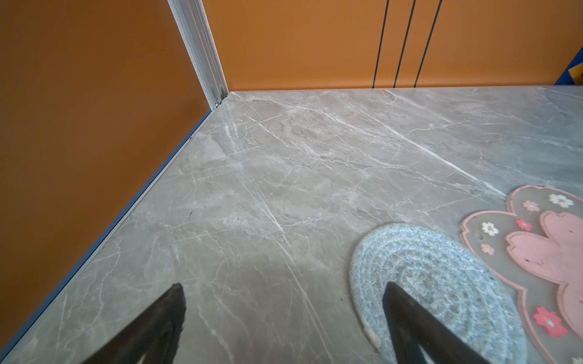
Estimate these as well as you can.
Question: Judging from the image, how far is the grey-blue knitted round coaster seen at column 435, row 277 from the grey marble tabletop seen at column 284, row 158?
Answer: About 19.1 cm, straight-line.

Question: Out of the grey marble tabletop seen at column 284, row 158 and the spot at column 356, row 291, which is closer in?
Answer: The nearer one is the spot at column 356, row 291.

Question: Assess if the spot at column 161, row 192 is at a larger distance from the camera than the grey-blue knitted round coaster seen at column 435, row 277. (yes/no)
Answer: yes

Question: Which one is more distant from the lens: the spot at column 506, row 238 or the spot at column 451, row 75?
Answer: The spot at column 451, row 75 is more distant.

Question: In terms of depth, which comes first from the camera: the spot at column 90, row 270 or the spot at column 136, row 163?
Answer: The spot at column 90, row 270 is nearer the lens.

Question: Need depth of the spot at column 173, row 350 from the camera.
Answer: 8.5 cm.

Question: Checking: how far is the spot at column 136, row 163 from the spot at column 451, row 75?
Answer: 55.0 cm or so.

